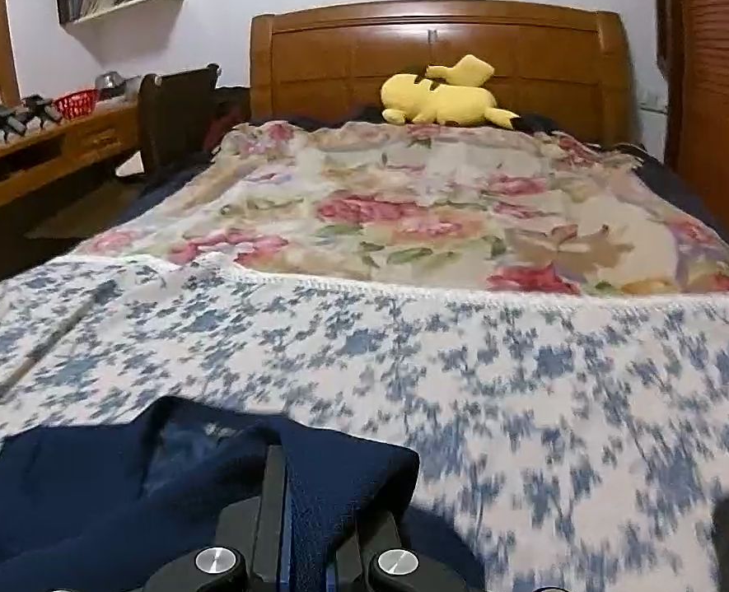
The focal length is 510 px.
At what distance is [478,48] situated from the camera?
5.768 ft

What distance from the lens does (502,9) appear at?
5.539 ft

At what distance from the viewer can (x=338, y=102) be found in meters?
1.912

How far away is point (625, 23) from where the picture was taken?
62.85 inches

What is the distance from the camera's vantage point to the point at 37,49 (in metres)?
1.656

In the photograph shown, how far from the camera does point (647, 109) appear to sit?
1705mm

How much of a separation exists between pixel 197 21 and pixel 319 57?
0.555 metres

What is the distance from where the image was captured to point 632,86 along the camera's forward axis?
5.530 ft

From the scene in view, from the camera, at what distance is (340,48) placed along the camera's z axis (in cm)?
184.8

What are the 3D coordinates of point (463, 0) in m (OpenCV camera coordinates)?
(0.399, -1.111, 1.704)

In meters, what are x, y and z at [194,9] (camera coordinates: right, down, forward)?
(-0.673, -1.211, 1.843)

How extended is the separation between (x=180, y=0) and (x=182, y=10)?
0.046m

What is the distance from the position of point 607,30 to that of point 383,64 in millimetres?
895

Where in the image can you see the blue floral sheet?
[473,365]

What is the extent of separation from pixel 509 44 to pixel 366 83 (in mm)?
575
